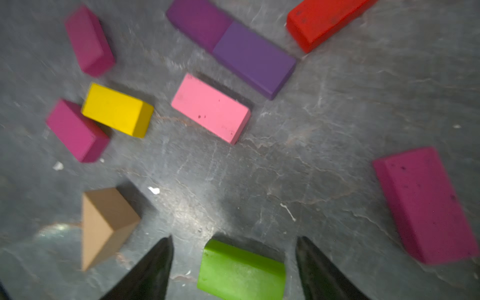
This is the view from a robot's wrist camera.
Operator: The purple brick located at (252,57) — how far ahead of the fingertips along the approach axis?
A) 3.2 inches B) 6.9 inches
Robot: A
Operator: Please report the distance between the fingertips and the green block located at (239,275).
A) 1.6 inches B) 0.9 inches C) 2.7 inches
Robot: A
Operator: Report fingertip-to-magenta brick located at (75,129) range.
A) 6.9 inches B) 14.8 inches
Robot: A
Operator: For alignment with the purple brick located at (252,57), how should the TCP move sideways and vertically in the tool frame?
A) right by 0.5 inches; up by 3.5 inches B) right by 0.5 inches; down by 3.5 inches
Robot: A
